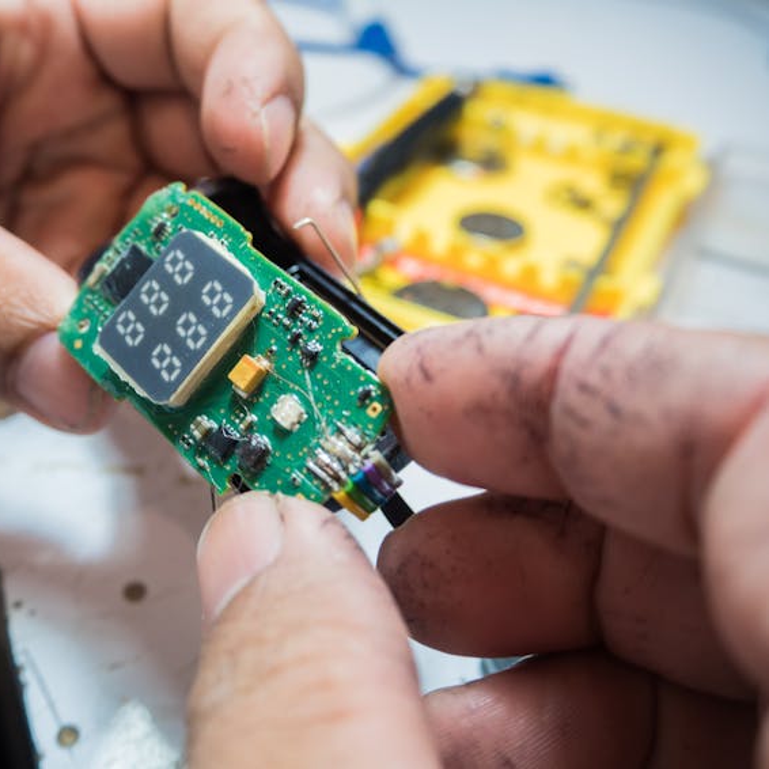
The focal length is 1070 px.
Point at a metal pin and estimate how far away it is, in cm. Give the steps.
Pixel: (333, 253)
Edge pixels: (305, 219), (366, 298)
Span in the image = sqrt((366 - 305)^2 + (298 - 219)^2) = 100 px
Actual span ≈ 1.7 cm
Distance = focal length * actual span / span in the image = 1070 * 1.7 / 100 = 18.2 cm
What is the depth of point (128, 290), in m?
0.16
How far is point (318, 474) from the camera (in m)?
0.15
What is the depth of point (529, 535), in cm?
15.7
